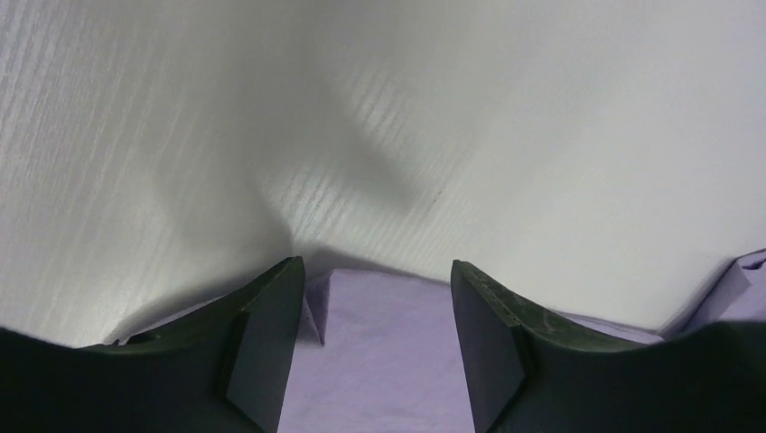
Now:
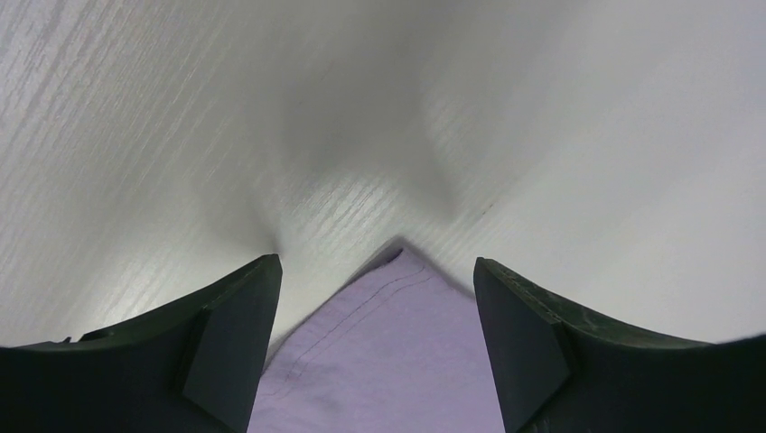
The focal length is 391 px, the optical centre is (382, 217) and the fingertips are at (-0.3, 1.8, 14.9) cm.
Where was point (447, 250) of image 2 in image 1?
[407, 243]
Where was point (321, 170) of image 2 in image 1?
[272, 174]
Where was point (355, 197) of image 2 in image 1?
[310, 198]
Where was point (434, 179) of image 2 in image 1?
[379, 177]
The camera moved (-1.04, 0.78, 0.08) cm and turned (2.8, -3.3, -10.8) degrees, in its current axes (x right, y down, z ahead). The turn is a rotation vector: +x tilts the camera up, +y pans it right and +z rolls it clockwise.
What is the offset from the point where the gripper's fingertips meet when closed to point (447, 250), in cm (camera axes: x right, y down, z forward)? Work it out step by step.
Same point in image 1: (407, 243)
Lens distortion: small
Corrected for the turn = (407, 243) rotated by (-2.8, 3.3, 10.8) degrees = (423, 269)
Parallax in x = 423 − 447 = -24 px
Pixels from centre = 423 − 382 = 41 px
Depth = (focal length × move right − pixels from centre × move ahead) / parallax = (391 × (-1.04) − 41 × 0.08) / (-24) = (-406.64 − 3.28) / (-24) = -409.92 / (-24) = 17.1 cm
Right of the camera = (x − centre x) × depth / focal length = (447 − 382) × 17.1 / 391 = 2.8 cm
Down from the camera = (y − centre y) × depth / focal length = (250 − 217) × 17.1 / 391 = 1.4 cm
Offset = (right, down, depth) − fingertips = (2.8, 1.4, 17.1) − (-0.3, 1.8, 14.9) = (3.1, -0.4, 2.2) cm
Would closing now pinch that exact spot? no
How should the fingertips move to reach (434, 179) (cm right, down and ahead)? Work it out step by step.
Same point in image 1: (379, 177)
Lens distortion: small
Corrected for the turn = (379, 177) rotated by (-2.8, 3.3, 10.8) degrees = (407, 198)
Parallax in x = 407 − 434 = -27 px
Pixels from centre = 407 − 382 = 25 px
Depth = (focal length × move right − pixels from centre × move ahead) / parallax = (391 × (-1.04) − 25 × 0.08) / (-27) = (-406.64 − 2) / (-27) = -408.64 / (-27) = 15.1 cm
Right of the camera = (x − centre x) × depth / focal length = (434 − 382) × 15.1 / 391 = 2.0 cm
Down from the camera = (y − centre y) × depth / focal length = (179 − 217) × 15.1 / 391 = -1.5 cm
Offset = (right, down, depth) − fingertips = (2.0, -1.5, 15.1) − (-0.3, 1.8, 14.9) = (2.3, -3.3, 0.2) cm
Would closing now pinch that exact spot? no
